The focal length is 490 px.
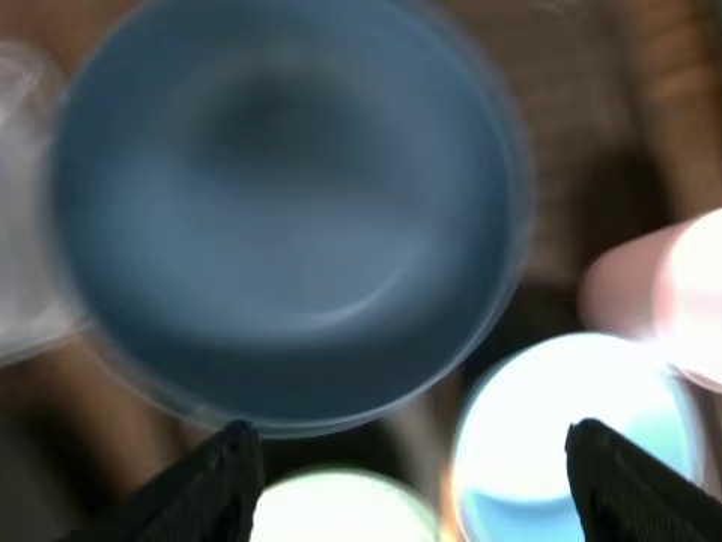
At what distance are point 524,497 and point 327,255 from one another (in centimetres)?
16.9

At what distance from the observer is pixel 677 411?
21.7cm

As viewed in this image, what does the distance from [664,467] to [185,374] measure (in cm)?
20.1

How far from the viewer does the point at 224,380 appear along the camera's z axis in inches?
9.09

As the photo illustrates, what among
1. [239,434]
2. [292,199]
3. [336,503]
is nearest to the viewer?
[239,434]

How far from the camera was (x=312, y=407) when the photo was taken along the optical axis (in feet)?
0.73

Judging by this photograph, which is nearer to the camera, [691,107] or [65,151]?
[65,151]

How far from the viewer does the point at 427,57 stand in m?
0.22

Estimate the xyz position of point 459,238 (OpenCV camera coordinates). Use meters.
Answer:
(0.049, -0.016, 0.238)

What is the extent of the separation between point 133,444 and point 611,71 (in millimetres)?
335

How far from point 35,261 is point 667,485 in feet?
0.89

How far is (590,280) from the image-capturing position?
0.857 feet

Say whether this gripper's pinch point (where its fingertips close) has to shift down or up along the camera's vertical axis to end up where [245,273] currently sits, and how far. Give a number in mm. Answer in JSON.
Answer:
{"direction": "up", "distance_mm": 33}

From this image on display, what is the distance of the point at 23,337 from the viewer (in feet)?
0.80

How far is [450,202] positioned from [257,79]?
0.374ft

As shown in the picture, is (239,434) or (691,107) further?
(691,107)

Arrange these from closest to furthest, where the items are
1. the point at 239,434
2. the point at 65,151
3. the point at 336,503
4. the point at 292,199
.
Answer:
the point at 239,434 → the point at 65,151 → the point at 336,503 → the point at 292,199

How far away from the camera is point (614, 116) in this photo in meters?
0.28

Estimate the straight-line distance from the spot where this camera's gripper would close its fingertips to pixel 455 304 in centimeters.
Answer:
13.7

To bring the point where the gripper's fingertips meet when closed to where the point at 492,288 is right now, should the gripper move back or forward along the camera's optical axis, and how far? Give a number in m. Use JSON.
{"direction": "forward", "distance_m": 0.117}

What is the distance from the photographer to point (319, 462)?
254 mm

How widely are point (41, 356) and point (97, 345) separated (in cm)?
2.4

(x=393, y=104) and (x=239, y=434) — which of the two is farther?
(x=393, y=104)

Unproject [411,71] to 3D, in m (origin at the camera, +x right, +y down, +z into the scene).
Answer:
(0.024, -0.095, 0.231)

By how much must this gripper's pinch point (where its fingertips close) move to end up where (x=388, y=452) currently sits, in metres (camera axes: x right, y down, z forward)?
(0.006, 0.062, 0.162)

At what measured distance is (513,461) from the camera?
0.843ft

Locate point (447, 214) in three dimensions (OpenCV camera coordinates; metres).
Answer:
(0.045, -0.029, 0.247)
